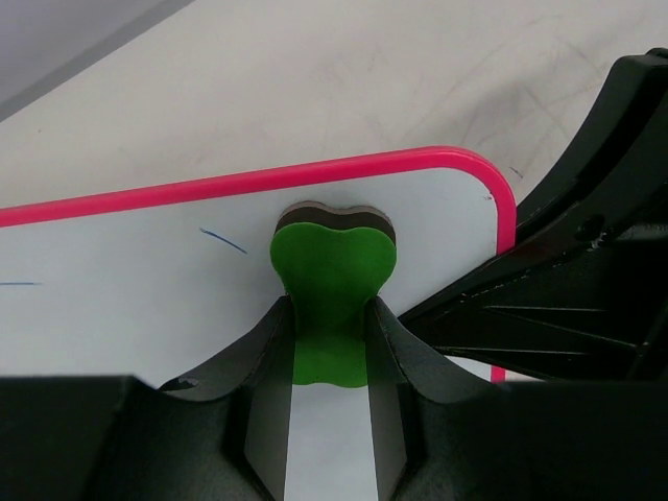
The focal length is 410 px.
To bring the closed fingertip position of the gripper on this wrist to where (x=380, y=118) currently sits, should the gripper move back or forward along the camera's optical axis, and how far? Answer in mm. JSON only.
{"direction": "forward", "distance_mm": 191}

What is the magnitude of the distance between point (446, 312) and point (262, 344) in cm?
8.1

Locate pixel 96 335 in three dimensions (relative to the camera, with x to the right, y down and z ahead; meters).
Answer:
(-0.097, 0.032, 0.165)

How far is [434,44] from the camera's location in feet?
1.120

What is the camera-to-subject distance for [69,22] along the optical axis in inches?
14.39

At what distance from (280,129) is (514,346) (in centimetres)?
27.2

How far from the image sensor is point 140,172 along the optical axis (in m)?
0.360

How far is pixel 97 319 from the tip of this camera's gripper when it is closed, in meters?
0.094

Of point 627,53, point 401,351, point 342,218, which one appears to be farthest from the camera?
point 627,53

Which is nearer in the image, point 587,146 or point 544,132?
point 587,146

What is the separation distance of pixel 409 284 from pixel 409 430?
9.8 centimetres

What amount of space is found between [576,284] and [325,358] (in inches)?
3.40

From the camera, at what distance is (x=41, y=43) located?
0.370 meters

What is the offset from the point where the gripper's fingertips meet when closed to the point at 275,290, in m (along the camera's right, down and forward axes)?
(-0.021, -0.005, 0.005)

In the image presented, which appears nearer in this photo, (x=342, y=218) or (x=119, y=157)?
(x=342, y=218)

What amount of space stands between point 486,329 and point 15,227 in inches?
6.69

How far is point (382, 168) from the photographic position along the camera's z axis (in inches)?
5.01

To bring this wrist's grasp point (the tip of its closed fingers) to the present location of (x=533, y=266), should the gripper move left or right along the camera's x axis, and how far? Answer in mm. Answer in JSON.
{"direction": "right", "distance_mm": 67}

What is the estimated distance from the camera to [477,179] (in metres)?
0.126

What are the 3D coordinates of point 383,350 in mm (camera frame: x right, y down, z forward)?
(11, 22, 98)

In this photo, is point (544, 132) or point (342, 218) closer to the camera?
point (342, 218)

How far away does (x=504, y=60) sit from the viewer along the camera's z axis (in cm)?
33.3

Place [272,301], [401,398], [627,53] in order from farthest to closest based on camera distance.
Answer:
[627,53] > [272,301] > [401,398]

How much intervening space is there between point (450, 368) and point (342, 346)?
0.065 meters

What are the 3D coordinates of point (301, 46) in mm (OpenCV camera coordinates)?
(-31, -184, 356)

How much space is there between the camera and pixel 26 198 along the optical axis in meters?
0.373

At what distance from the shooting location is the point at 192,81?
0.365 meters
